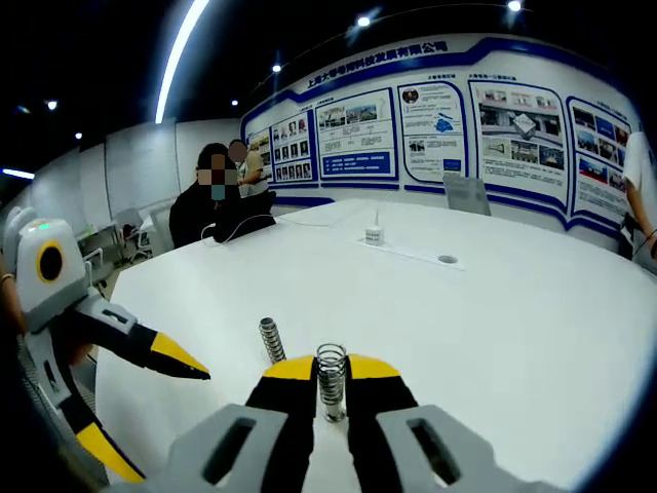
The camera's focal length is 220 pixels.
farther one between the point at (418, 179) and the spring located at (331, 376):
point at (418, 179)
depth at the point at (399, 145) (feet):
6
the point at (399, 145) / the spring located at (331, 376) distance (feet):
8
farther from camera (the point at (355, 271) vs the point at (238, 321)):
point at (355, 271)
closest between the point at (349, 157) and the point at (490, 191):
point at (490, 191)
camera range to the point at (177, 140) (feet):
10
